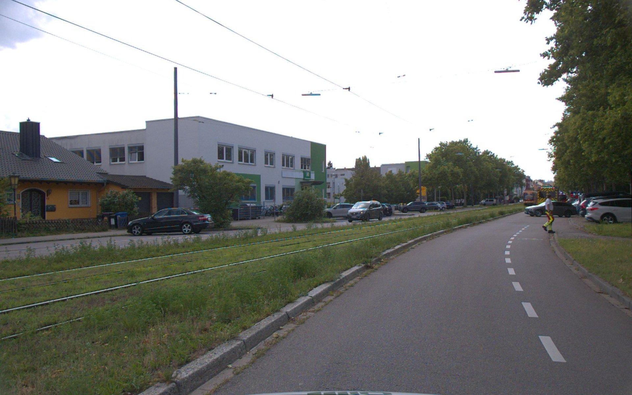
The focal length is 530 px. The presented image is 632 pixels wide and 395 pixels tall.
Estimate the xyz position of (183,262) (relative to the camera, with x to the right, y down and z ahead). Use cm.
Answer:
(-344, 164, 1330)

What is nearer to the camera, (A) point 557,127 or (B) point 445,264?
(B) point 445,264

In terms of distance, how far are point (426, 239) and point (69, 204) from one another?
30.9m

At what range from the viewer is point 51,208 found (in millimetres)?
38557

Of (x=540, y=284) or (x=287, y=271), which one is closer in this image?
(x=287, y=271)

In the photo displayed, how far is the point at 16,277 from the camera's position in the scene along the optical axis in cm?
1144

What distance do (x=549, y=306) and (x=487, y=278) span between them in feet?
8.50

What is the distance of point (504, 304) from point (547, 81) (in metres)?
12.1

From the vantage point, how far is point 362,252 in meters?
12.7

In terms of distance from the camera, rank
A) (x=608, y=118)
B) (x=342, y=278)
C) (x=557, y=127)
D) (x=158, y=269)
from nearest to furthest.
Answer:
(x=342, y=278), (x=158, y=269), (x=608, y=118), (x=557, y=127)

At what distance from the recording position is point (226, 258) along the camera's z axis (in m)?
14.6

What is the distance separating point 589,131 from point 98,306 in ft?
98.8

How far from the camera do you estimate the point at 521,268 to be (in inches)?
457

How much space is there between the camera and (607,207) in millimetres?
29276

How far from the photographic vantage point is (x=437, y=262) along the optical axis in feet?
41.9

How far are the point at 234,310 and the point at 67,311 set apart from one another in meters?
2.80

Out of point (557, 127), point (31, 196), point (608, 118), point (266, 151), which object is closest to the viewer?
point (608, 118)

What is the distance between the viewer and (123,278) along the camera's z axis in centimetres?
1079

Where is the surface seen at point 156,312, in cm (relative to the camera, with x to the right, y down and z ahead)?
(-203, 139, 656)

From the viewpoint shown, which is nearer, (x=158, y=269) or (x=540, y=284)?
(x=540, y=284)

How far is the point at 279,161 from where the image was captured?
63.8m

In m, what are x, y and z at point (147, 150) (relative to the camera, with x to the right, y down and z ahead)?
(-17.02, -4.10, 52.19)

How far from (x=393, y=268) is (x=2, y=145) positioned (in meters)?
39.5
